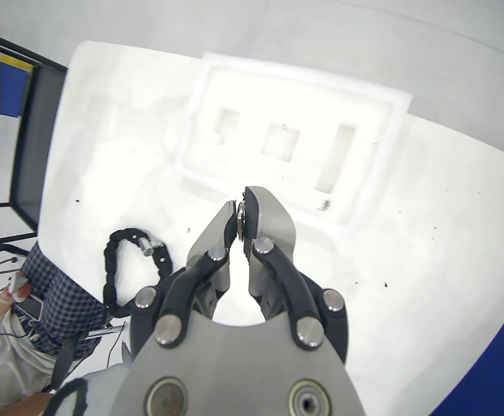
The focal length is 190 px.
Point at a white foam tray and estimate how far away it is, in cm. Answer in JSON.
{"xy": [393, 130], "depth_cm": 23.7}
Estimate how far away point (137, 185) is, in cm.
40.1
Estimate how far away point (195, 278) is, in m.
0.073
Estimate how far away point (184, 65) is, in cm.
35.0
